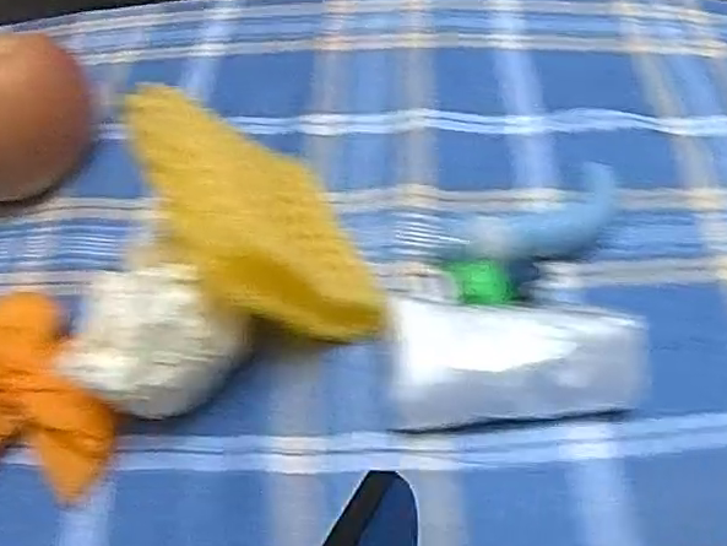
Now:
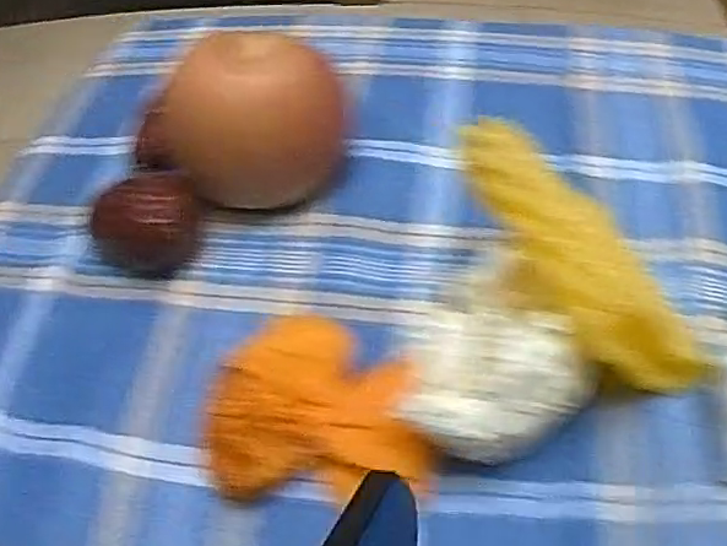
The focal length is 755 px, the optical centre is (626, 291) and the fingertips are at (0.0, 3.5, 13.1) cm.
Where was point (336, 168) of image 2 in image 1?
[83, 154]
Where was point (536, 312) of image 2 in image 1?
[170, 265]
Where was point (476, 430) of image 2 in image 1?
[119, 383]
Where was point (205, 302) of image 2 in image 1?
out of view
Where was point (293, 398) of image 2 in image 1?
[3, 369]
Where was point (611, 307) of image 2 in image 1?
[222, 252]
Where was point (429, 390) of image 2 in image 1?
[85, 348]
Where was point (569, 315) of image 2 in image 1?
[193, 265]
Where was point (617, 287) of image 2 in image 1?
[232, 233]
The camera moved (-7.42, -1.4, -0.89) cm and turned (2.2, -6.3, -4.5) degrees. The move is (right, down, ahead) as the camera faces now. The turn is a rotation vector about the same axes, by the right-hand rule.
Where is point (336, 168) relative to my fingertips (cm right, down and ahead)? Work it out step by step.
Match in image 1: (83, 154)
Lens distortion: too large to triangulate
Depth ≈ 28.5 cm
Right of the camera ≈ -11.6 cm
Down from the camera ≈ -4.9 cm
Offset = (right, down, depth) − fingertips = (-11.6, -4.9, 28.5) − (0.0, 3.5, 13.1) = (-11.6, -8.4, 15.4) cm
If I closed now, would that point be between the fingertips? no
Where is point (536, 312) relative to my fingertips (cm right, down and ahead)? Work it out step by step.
Match in image 1: (170, 265)
Lens distortion: too large to triangulate
Depth ≈ 19.2 cm
Right of the camera = (x − centre x) × depth ÷ focal length = (536 − 626) × 19.2 ÷ 755 = -2.3 cm
Down from the camera = (y − centre y) × depth ÷ focal length = (312 − 291) × 19.2 ÷ 755 = 0.5 cm
Offset = (right, down, depth) − fingertips = (-2.3, 0.5, 19.2) − (0.0, 3.5, 13.1) = (-2.3, -3.0, 6.1) cm
If I closed now, would that point be between the fingertips? no
